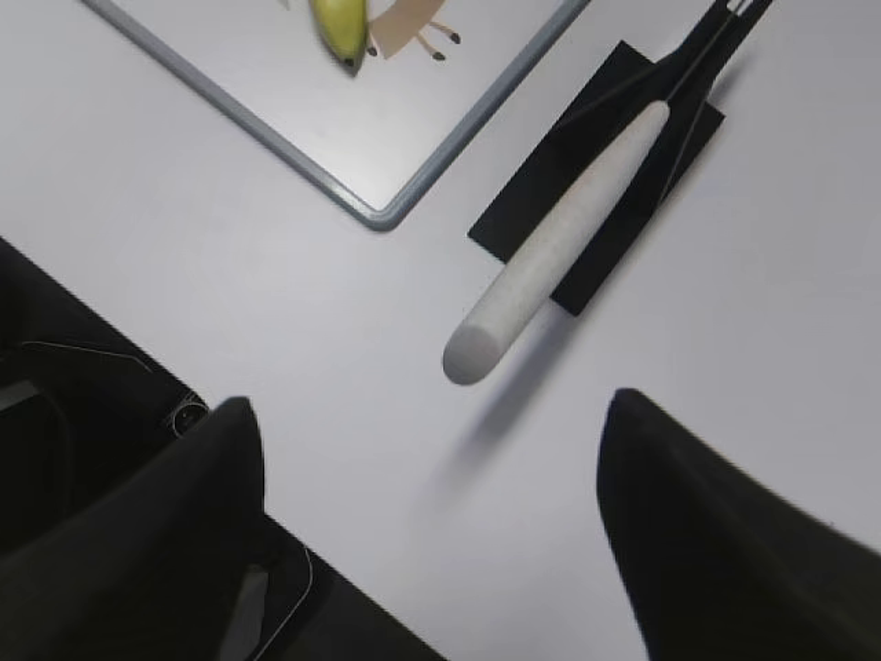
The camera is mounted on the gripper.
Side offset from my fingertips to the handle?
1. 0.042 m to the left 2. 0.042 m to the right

2

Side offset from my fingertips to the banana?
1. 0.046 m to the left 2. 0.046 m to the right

1

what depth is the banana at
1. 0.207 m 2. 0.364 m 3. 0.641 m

2

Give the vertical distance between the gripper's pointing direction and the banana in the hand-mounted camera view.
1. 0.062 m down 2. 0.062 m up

2

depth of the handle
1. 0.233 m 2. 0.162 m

1

